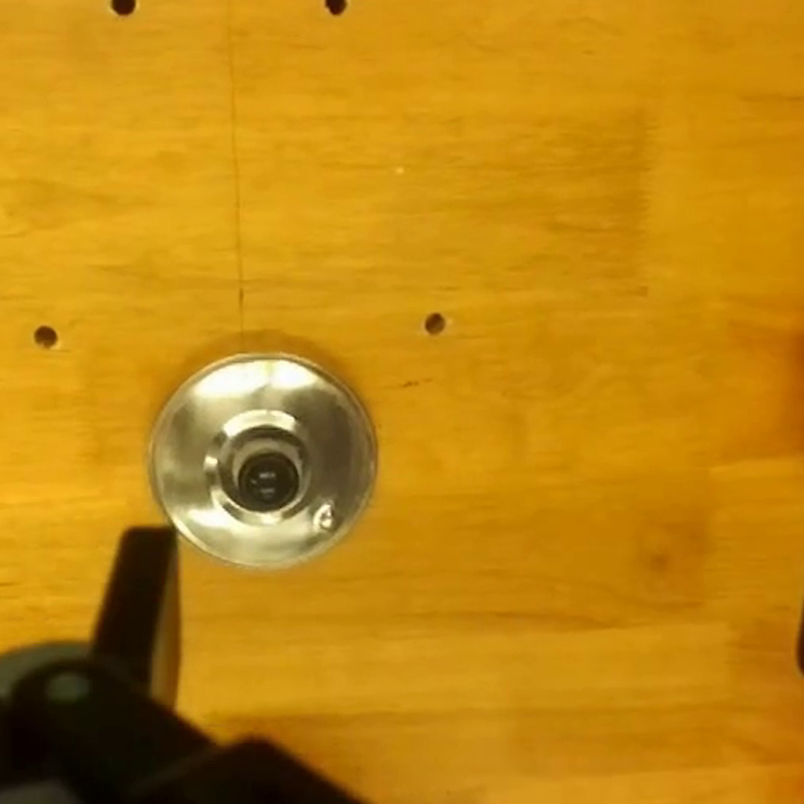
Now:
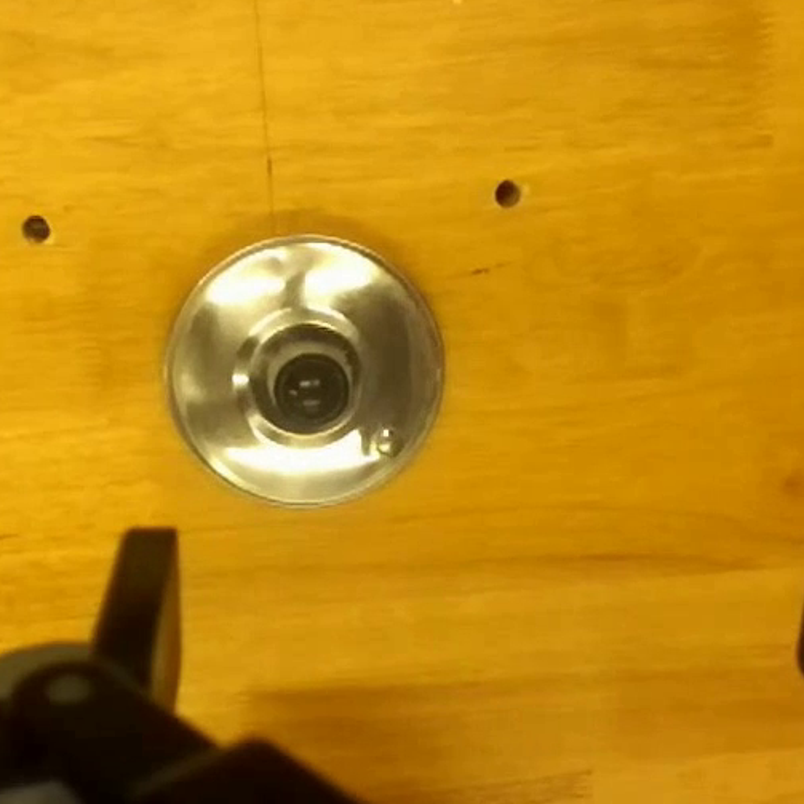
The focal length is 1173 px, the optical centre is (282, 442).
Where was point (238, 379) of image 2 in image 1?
[209, 462]
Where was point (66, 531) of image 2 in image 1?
[59, 581]
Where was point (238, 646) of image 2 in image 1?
[199, 678]
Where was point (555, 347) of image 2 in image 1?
[469, 447]
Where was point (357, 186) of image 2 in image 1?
[312, 313]
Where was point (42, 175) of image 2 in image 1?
[53, 294]
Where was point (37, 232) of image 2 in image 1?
[47, 339]
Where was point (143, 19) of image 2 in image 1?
[142, 174]
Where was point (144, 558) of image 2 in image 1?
on the gripper
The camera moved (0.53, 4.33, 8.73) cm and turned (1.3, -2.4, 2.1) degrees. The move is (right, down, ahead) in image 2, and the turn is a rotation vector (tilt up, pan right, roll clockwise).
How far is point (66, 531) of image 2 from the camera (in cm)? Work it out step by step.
Same point in image 1: (59, 581)
Lens distortion: small
Without the rotation = (59, 581) rotated by (-1.3, 2.4, -2.1) degrees = (115, 614)
Shift in y = 614 - 531 = 83 px
Pixels from centre = 614 - 442 = 172 px
Depth = (focal length * move down - pixels from centre * move ahead) / shift = (1173 * 4.33 - 172 * 8.73) / 83 = (5079.09 - 1501.56) / 83 = 3577.53 / 83 = 43.1 cm
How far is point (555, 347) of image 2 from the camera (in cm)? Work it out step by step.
Same point in image 1: (469, 447)
Lens distortion: small
Without the rotation = (469, 447) rotated by (-1.3, 2.4, -2.1) degrees = (520, 466)
Shift in y = 466 - 347 = 119 px
Pixels from centre = 466 - 442 = 24 px
Depth = (focal length * move down - pixels from centre * move ahead) / shift = (1173 * 4.33 - 24 * 8.73) / 119 = (5079.09 - 209.52) / 119 = 4869.57 / 119 = 40.9 cm
